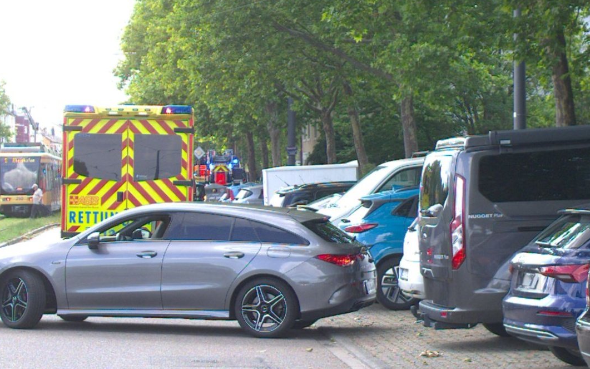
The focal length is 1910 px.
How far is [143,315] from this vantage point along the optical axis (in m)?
20.8

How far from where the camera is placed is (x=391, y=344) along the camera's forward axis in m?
19.3

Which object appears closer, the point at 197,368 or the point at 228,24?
the point at 197,368

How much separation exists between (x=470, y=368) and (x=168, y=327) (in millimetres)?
5757

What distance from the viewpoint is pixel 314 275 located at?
20282mm

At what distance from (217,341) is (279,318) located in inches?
33.5

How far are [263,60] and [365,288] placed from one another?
40.3 m

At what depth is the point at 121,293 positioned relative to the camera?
2075cm

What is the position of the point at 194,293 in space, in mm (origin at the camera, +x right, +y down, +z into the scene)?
(-1088, 1171, 20598)

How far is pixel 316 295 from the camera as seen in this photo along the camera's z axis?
2027cm

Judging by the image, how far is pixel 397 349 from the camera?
744 inches

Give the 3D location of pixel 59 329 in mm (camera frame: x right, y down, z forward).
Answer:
(-2601, 1583, 20969)

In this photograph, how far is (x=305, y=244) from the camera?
20436 mm

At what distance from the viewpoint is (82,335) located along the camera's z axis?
2023 centimetres

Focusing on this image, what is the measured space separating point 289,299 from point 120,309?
1.90 m

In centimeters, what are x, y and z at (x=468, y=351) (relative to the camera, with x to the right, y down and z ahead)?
(166, 158, 1822)

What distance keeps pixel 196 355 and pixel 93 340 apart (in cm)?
192

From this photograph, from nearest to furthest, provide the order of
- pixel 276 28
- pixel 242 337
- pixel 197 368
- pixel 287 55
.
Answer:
pixel 197 368 → pixel 242 337 → pixel 276 28 → pixel 287 55

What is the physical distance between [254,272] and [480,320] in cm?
339

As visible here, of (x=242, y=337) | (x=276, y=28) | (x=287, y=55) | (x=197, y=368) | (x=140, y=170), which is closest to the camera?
(x=197, y=368)

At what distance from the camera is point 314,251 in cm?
2040

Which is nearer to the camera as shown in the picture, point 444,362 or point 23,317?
point 444,362

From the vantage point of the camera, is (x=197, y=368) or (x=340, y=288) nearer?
(x=197, y=368)
